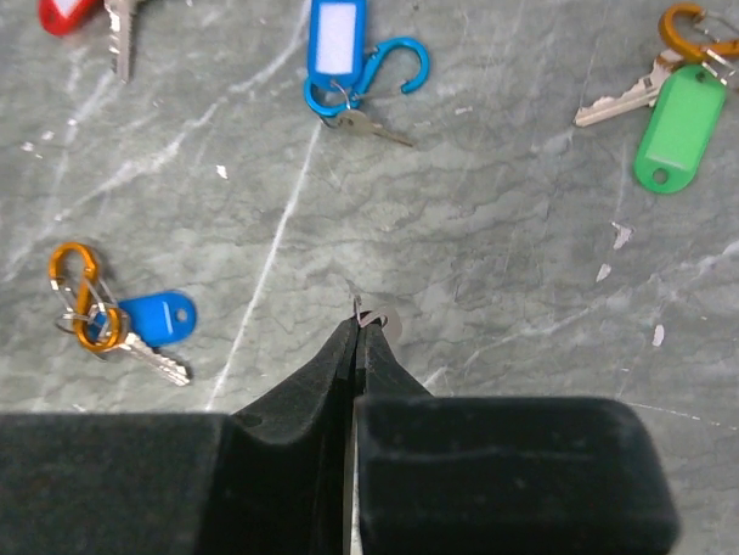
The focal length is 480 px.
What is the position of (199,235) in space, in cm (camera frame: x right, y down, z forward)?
(-7.3, -1.8, 20.6)

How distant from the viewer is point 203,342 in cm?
20.6

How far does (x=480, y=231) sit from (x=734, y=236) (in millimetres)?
95

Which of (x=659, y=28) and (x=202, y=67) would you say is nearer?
(x=659, y=28)

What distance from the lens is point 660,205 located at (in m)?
0.181

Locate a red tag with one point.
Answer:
(69, 5)

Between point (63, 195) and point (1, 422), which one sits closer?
point (1, 422)

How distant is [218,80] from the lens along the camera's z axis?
0.204m

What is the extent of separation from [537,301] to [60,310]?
207mm

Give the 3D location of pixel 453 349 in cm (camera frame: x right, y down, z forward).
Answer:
(3.4, 2.9, 19.1)

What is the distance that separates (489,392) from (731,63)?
15.3 centimetres

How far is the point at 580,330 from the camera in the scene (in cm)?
18.5

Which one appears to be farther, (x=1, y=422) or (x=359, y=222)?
(x=359, y=222)

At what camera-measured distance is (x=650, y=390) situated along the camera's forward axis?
7.14 inches

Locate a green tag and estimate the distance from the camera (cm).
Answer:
(676, 113), 17.6 cm

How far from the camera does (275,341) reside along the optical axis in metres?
0.201

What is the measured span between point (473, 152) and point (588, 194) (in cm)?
4.8

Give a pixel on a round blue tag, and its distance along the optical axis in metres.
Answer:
(157, 315), 0.206 metres

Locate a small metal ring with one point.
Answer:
(377, 315)

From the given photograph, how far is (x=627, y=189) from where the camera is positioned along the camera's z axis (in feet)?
0.598

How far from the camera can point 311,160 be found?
19.9 cm
